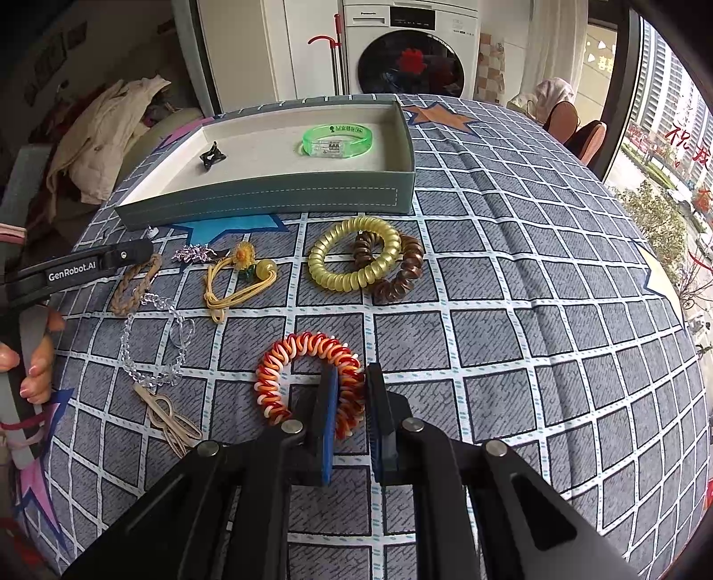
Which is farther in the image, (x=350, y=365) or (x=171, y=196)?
(x=171, y=196)

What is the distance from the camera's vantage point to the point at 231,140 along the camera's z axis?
312 millimetres

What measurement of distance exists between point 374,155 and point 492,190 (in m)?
0.12

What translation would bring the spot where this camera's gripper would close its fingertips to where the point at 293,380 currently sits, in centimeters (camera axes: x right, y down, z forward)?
(-2.9, 0.1, 0.2)

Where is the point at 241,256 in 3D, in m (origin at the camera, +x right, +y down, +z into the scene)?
(-0.069, -0.031, 0.165)

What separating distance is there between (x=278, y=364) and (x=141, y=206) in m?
0.21

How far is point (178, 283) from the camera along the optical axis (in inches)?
6.77

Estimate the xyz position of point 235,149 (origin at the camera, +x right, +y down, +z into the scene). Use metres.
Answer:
(-0.145, -0.198, 0.288)

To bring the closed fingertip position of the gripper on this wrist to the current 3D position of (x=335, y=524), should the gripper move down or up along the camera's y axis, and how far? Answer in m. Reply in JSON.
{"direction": "down", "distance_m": 0.059}

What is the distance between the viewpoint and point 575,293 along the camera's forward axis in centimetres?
14.9

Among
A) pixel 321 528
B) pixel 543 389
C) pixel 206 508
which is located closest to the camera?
pixel 206 508

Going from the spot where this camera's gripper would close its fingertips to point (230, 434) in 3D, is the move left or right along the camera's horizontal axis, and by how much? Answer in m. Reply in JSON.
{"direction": "left", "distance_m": 0.059}

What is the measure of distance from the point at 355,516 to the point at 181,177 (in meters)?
0.37

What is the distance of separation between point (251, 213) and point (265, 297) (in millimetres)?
87

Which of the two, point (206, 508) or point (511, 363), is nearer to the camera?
point (206, 508)

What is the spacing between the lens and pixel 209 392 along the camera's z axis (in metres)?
0.13

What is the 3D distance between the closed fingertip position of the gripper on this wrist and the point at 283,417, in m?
0.04

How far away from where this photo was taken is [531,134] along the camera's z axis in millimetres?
325

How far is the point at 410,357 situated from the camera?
133mm

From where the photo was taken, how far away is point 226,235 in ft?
0.64

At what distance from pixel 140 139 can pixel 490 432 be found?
126.4 cm

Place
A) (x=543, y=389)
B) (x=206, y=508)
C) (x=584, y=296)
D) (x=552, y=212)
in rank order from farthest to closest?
(x=552, y=212), (x=584, y=296), (x=543, y=389), (x=206, y=508)

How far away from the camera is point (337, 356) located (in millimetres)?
130

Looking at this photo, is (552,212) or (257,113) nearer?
(552,212)

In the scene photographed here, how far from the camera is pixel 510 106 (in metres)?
0.70

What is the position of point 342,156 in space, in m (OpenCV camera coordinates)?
(-0.006, -0.146, 0.243)

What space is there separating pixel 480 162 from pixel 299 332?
0.824ft
